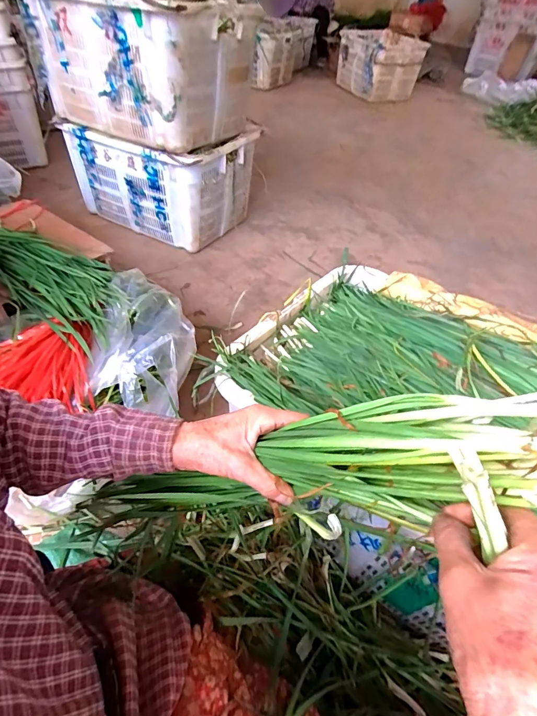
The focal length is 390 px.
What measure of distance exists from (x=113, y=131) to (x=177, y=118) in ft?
0.888

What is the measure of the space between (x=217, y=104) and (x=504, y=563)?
1.285 meters

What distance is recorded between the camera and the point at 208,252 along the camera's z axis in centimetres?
155.2

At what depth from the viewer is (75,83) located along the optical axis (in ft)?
3.817

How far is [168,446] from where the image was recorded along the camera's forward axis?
335 mm

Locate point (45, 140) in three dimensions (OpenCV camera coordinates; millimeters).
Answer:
(-952, -921, 1645)

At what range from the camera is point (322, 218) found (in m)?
1.877

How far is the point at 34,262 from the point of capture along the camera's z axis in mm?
848

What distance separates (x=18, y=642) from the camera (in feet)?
0.717

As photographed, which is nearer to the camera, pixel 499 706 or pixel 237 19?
pixel 499 706

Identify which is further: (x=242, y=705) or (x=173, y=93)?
(x=173, y=93)

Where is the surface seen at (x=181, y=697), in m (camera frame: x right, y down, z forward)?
(-0.079, 0.307, 0.333)

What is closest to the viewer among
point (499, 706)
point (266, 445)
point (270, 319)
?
point (499, 706)

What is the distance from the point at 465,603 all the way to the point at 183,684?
29.2 cm

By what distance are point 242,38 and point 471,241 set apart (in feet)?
4.135

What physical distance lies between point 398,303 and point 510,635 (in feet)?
2.409

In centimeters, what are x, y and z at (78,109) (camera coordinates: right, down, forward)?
(-60.6, -78.4, 124.1)

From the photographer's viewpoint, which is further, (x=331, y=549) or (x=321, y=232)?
(x=321, y=232)

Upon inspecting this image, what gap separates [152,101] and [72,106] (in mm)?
325

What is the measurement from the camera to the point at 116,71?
3.546ft

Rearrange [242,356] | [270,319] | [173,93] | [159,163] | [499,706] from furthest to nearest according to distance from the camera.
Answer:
[159,163] > [173,93] > [270,319] > [242,356] > [499,706]

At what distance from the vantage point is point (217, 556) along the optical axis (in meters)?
0.503

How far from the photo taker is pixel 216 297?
140.0 cm
